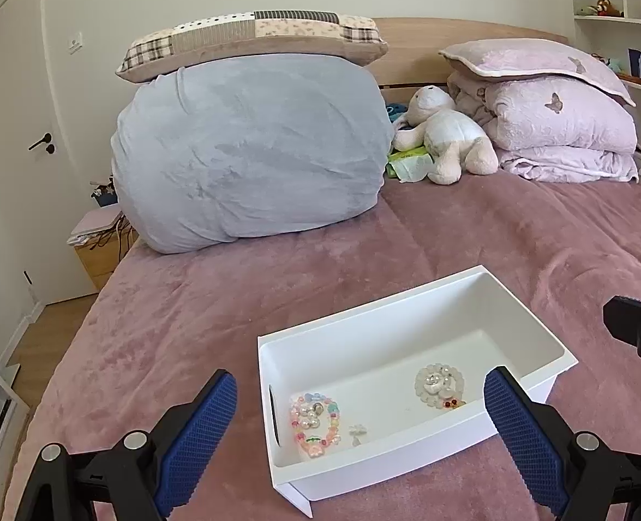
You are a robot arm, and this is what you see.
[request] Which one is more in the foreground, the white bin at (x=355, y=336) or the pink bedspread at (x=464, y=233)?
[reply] the white bin
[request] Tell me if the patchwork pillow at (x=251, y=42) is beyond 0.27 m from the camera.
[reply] yes
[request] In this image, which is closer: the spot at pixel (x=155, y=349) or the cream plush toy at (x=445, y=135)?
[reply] the spot at pixel (x=155, y=349)
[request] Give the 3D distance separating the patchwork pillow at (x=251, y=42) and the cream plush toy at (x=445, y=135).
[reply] ~0.559 m
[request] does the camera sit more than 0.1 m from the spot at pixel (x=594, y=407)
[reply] yes
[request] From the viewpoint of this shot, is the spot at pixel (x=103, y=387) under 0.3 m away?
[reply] no
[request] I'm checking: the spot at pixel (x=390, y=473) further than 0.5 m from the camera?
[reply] no
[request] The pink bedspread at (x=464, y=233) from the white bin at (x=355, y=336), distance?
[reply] ~0.351 m
